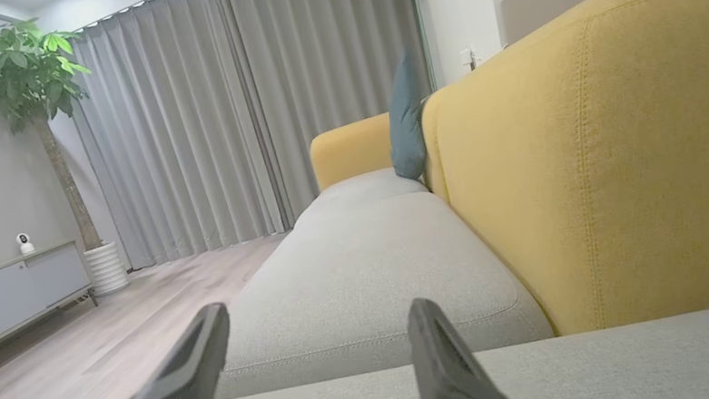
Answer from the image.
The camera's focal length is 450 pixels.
[request] Tell me the distance from the viewpoint to the yellow backrest seen at (639, 135). Give it in meters. No need to be exact.
[reply] 0.5
[request] Where along the depth axis is the point at (110, 358), counting from the camera? Give it in meters. No need to be exact.
[reply] 1.8
[request] The point at (511, 241) is how far from the point at (531, 158)? Give it in meters. No need to be exact.
[reply] 0.2
[request] Is the point at (96, 90) less than 6.6 m from the camera?
[reply] yes
[request] Along the viewing direction, how far away is the point at (28, 55)? Give it in meters. No need to be exact.
[reply] 3.0
[request] Which is nearer to us in this shot, the point at (425, 79) or the point at (200, 281)?
[reply] point at (200, 281)
[request] what is distance of the point at (511, 241) to the camera
Give it in meters. No need to be exact.
[reply] 0.8
[request] Calculate the distance from the yellow backrest seen at (639, 135) to the point at (110, 358). Give it in meters. No need to be exact.
[reply] 2.0
